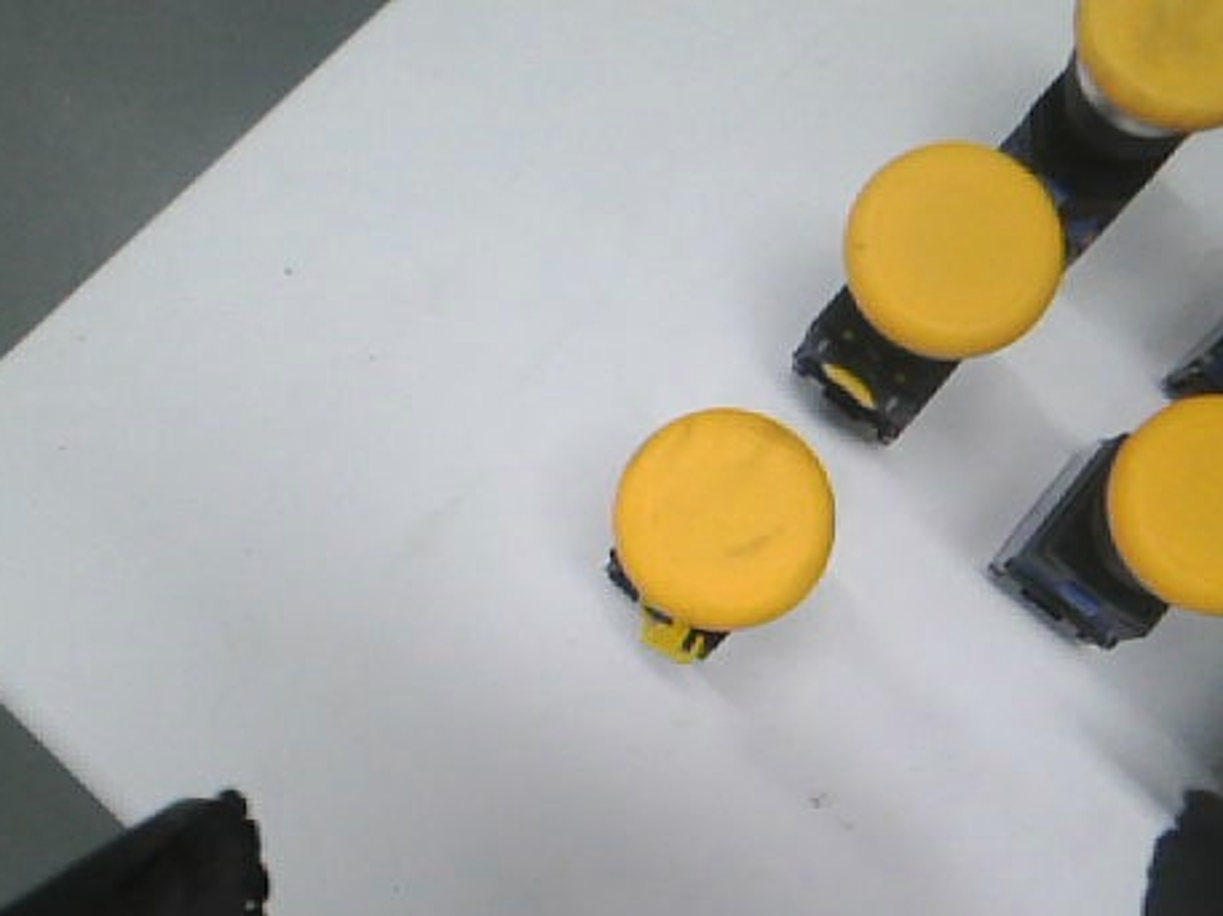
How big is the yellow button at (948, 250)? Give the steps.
Real size ≈ 3.8 cm
Edges: (847, 250), (1063, 250)
Apparent size = 1063 − 847 = 216 px
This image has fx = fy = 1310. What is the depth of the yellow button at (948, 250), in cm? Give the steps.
Depth = focal length × real size / apparent size = 1310 × 3.8 / 216 = 23.0 cm
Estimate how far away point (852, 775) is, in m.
0.291
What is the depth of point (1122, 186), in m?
0.273
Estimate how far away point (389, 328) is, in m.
0.297
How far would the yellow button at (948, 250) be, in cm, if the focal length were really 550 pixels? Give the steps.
Depth = focal length × real size / apparent size = 550 × 3.8 / 216 = 9.7 cm
